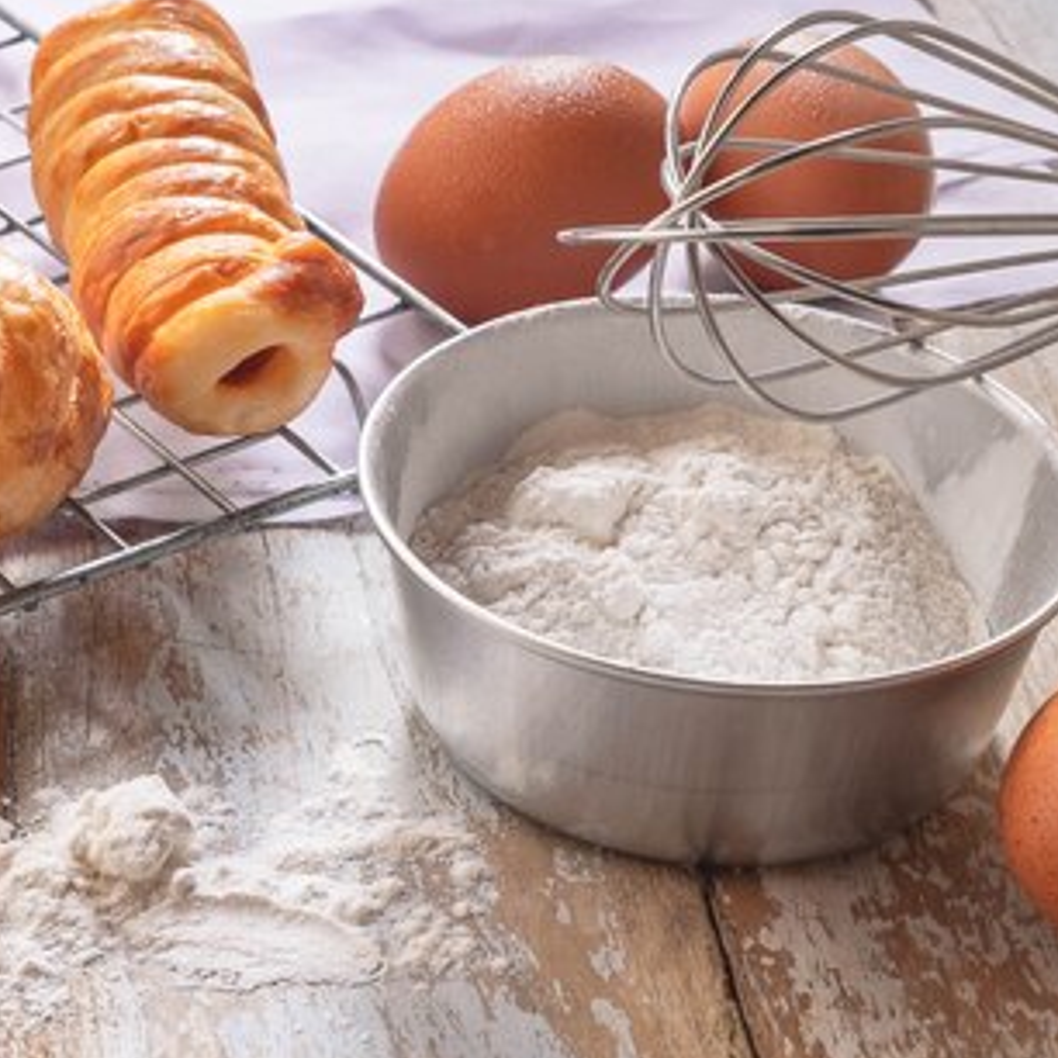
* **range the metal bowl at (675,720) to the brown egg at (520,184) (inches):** 6.7
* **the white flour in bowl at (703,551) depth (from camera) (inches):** 27.4
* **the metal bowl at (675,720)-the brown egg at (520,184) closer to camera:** metal bowl
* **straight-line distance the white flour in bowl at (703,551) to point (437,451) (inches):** 2.1
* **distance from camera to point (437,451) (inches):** 28.4
